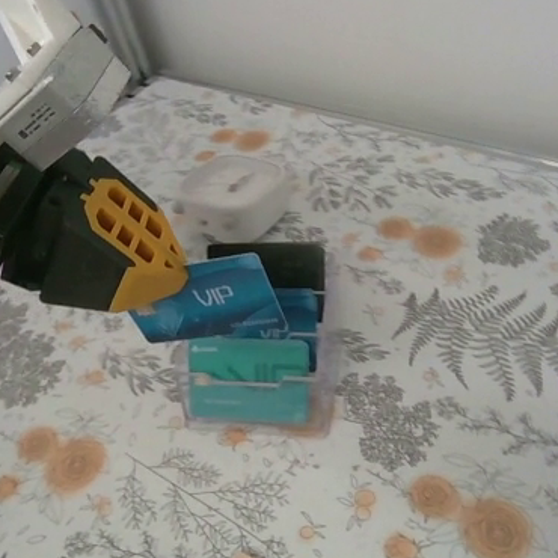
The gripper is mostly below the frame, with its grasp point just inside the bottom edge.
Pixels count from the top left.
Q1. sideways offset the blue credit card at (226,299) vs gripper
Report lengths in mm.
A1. left by 33

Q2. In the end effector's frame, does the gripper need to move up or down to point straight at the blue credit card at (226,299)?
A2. down

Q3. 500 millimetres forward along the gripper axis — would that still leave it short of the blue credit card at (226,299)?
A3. No.

